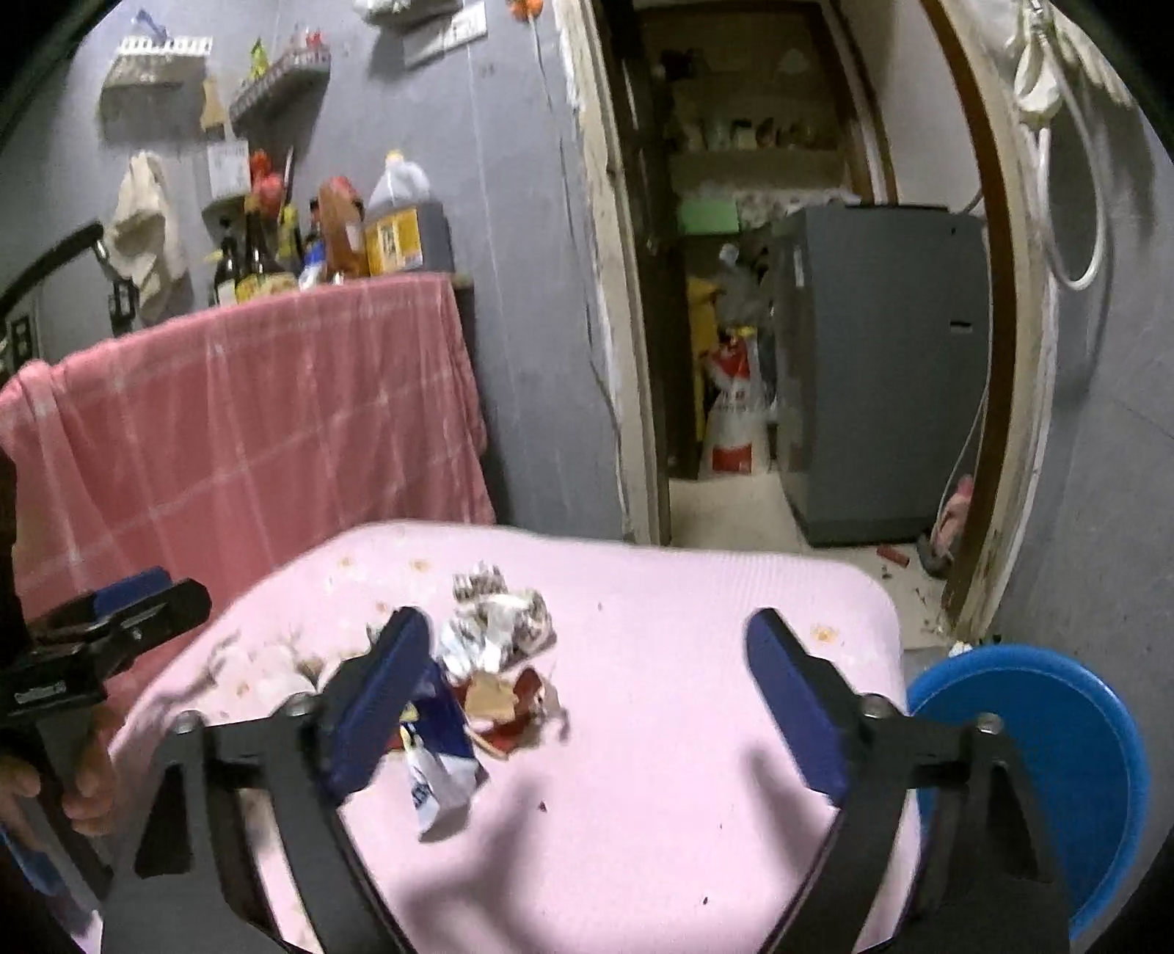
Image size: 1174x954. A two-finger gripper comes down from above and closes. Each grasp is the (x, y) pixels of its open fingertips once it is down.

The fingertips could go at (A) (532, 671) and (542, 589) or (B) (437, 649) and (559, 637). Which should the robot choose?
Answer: A

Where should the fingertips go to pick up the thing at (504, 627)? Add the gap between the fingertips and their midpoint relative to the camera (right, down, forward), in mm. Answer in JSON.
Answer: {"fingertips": [[433, 616], [574, 604]], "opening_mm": 88, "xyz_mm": [-48, 71, 256]}

